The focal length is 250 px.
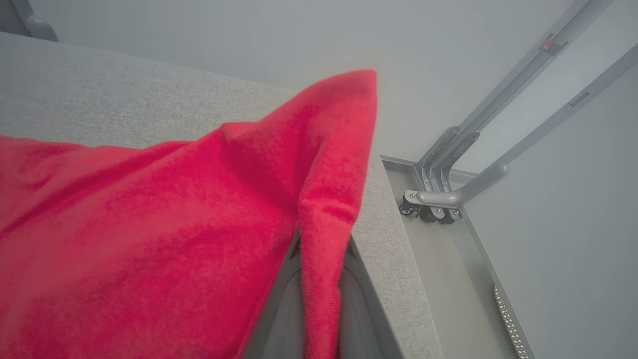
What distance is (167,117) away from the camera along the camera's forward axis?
227mm

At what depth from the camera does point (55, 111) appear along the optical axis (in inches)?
7.52

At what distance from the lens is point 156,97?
0.238 m

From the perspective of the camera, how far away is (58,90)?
0.676 feet

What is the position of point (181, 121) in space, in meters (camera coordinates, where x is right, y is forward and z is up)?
(-0.128, 0.229, 0.073)

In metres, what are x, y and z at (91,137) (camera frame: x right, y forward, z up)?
(-0.177, 0.188, 0.048)

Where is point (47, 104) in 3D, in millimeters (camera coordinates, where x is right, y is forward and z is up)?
(-223, 193, 78)

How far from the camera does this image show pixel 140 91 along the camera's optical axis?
0.238 meters

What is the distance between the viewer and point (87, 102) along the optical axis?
0.684ft

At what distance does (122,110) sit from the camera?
21.4 centimetres

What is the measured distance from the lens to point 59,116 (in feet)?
0.621

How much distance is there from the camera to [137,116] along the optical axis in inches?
8.52
